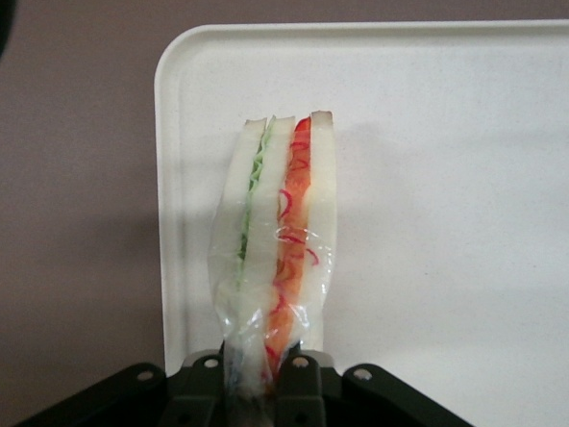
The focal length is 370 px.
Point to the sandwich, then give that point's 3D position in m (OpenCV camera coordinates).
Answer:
(278,249), at (-0.002, 0.014, 0.141)

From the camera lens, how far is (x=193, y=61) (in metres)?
0.222

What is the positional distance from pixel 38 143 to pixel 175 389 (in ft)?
0.668

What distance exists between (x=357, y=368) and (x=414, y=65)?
174 millimetres

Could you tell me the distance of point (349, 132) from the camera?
0.219 m

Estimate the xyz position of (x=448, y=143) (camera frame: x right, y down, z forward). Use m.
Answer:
(0.096, -0.041, 0.215)

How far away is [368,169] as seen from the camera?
221 millimetres

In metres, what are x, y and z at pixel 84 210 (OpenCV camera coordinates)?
(-0.129, -0.002, 0.243)

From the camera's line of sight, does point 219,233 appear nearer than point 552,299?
Yes

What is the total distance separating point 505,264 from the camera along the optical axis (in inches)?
8.67

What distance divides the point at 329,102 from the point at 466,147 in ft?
0.278

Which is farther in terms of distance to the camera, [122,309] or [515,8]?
[122,309]

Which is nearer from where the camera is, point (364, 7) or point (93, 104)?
point (364, 7)

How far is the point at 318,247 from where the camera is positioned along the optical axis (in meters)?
0.143

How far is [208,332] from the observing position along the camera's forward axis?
0.792 feet

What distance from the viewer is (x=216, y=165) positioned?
228 mm

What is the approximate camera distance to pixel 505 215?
21.7cm

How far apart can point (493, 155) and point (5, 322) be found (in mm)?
333
